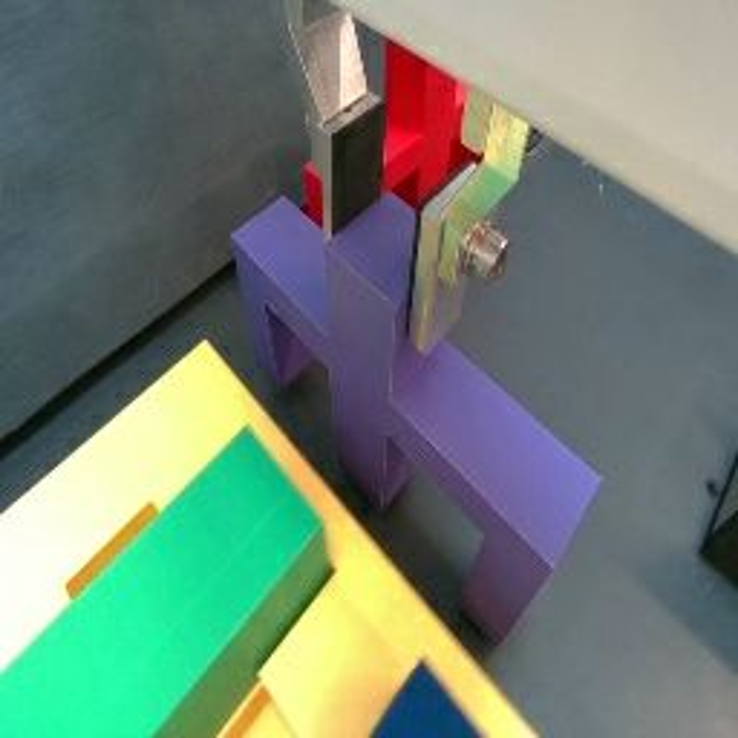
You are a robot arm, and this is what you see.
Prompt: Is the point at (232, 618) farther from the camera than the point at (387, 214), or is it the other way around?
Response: The point at (387, 214)

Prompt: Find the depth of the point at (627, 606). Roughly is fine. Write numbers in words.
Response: One hundred ninety-four millimetres

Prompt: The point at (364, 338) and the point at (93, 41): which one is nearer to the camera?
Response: The point at (364, 338)

